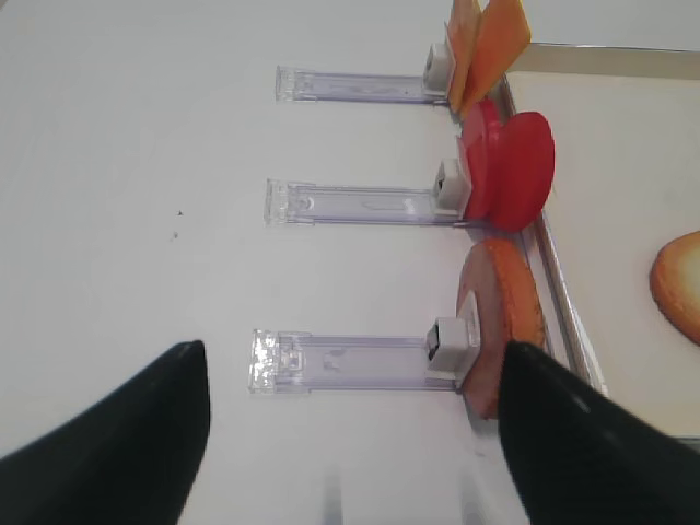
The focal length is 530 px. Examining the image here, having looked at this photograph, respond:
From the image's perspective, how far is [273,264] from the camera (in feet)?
1.232

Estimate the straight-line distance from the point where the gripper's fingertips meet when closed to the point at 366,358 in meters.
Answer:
0.222

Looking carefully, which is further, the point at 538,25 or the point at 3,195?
the point at 538,25

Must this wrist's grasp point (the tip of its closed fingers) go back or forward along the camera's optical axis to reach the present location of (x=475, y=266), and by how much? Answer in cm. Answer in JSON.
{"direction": "forward", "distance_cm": 17.8}

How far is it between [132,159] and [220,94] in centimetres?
9.9

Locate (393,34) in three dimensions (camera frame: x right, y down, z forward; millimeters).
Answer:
(42, -205, 541)

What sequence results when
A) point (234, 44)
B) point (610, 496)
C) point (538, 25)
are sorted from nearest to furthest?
point (610, 496), point (234, 44), point (538, 25)

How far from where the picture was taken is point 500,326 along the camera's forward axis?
257 mm

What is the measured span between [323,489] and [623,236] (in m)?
0.285

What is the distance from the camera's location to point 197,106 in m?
0.464

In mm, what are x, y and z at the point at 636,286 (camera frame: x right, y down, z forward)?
(202, 34, 383)

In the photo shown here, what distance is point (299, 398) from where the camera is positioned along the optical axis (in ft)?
1.053

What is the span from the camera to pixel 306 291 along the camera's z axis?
14.32 inches

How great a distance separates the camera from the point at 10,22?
0.517 m

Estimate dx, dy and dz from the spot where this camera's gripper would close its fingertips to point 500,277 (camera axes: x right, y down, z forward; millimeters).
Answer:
(72, -9, 141)

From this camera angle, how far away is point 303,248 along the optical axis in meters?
0.384

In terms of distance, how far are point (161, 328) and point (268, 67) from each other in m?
0.272

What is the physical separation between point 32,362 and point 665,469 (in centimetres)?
34.8

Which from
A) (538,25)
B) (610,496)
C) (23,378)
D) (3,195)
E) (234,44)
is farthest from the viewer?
(538,25)

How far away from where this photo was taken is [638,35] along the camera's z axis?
55.5 centimetres

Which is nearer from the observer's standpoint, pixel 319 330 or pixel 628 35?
pixel 319 330

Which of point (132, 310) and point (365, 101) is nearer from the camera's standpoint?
point (132, 310)

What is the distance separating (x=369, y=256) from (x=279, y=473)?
155 mm

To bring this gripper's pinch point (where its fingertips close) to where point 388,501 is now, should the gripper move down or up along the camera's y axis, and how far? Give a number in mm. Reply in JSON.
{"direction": "down", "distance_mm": 114}

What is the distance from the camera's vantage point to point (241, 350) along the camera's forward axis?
1.103 ft

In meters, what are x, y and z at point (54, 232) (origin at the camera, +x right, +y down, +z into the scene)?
(-0.209, -0.004, 0.380)

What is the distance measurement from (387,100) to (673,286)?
0.885ft
